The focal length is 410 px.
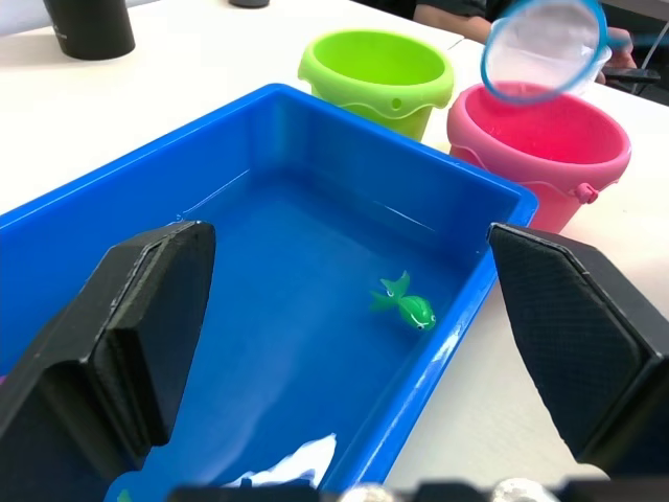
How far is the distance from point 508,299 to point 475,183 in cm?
16.2

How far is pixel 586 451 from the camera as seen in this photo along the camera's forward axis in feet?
0.217

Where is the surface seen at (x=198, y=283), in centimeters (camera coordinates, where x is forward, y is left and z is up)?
(8.5, 2.8, -0.7)

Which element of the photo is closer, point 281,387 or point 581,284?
point 581,284

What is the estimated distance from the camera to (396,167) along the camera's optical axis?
0.264 meters

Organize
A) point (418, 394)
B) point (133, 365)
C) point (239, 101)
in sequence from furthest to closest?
point (239, 101), point (418, 394), point (133, 365)

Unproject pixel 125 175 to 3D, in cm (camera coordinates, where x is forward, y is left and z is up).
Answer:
(21.8, 11.2, 3.9)

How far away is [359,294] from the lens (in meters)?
0.244

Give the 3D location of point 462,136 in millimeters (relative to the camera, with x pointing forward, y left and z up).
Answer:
(268, -84, 74)

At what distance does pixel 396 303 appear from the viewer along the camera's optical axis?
0.770 ft

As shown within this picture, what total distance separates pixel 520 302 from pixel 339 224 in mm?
210

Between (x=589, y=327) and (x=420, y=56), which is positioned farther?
(x=420, y=56)

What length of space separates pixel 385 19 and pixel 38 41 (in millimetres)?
507

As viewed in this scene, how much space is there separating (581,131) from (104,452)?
332mm

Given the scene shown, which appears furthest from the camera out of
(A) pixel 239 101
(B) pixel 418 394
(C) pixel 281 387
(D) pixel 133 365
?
(A) pixel 239 101

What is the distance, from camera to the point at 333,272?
0.839 feet

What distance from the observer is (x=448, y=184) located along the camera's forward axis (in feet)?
0.813

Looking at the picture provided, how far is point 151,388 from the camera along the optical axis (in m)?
0.063

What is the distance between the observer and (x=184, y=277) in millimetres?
76

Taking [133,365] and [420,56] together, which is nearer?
[133,365]

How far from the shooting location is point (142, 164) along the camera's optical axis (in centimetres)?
22.3

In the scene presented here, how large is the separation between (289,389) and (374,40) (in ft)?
0.944

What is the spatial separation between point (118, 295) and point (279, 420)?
0.486ft
